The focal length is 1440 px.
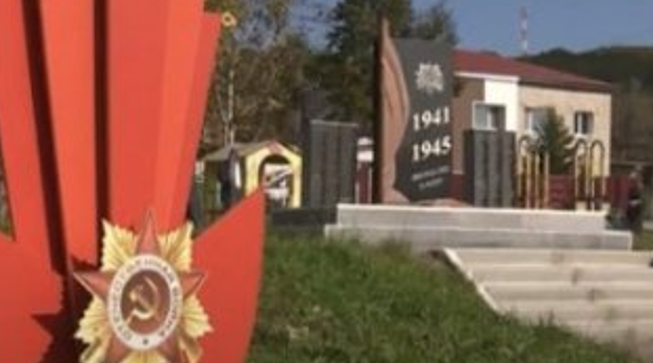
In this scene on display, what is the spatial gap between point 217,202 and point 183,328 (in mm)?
22742

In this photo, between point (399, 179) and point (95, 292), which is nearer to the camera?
point (95, 292)

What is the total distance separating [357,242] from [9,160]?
272 inches

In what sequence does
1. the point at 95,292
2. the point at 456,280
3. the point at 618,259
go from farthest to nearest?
the point at 618,259
the point at 456,280
the point at 95,292

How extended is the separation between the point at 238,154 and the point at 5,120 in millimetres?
25432

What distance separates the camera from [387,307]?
10777 millimetres

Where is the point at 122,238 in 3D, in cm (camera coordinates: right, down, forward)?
(-94, 26, 669)

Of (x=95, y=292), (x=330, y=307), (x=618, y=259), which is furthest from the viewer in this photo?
(x=618, y=259)

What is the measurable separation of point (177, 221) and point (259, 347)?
269 centimetres

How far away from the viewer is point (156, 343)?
6733mm

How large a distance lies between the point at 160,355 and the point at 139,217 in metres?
0.66

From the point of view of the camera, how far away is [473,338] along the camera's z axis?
9936mm

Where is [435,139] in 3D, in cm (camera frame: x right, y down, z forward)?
(155, -60, 2039)

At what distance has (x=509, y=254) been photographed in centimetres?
1487

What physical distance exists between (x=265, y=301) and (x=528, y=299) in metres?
4.03

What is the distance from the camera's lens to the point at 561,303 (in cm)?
1394

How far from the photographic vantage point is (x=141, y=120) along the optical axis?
6.96 meters

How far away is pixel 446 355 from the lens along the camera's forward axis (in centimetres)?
948

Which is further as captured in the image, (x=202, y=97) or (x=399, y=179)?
(x=399, y=179)

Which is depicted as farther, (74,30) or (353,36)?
(353,36)

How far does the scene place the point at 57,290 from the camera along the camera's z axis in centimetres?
674

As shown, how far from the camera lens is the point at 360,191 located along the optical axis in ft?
84.3

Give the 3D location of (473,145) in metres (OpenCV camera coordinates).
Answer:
(2.22, -0.54, 21.67)
